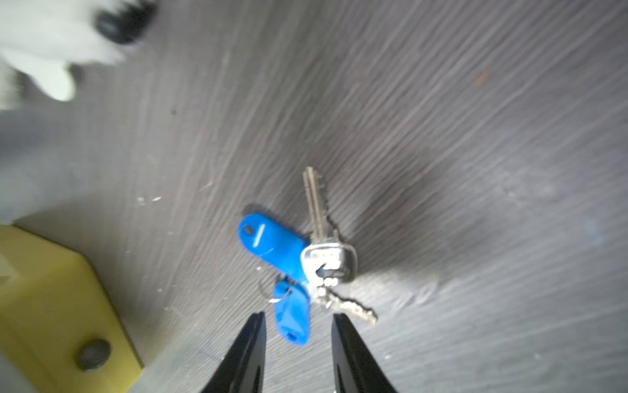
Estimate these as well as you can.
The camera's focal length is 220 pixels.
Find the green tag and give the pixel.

I can't spot any green tag.

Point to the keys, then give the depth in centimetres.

306,265, 10.8 centimetres

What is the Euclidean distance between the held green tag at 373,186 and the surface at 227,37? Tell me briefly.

I'd need a view that shows the held green tag, and this one doesn't.

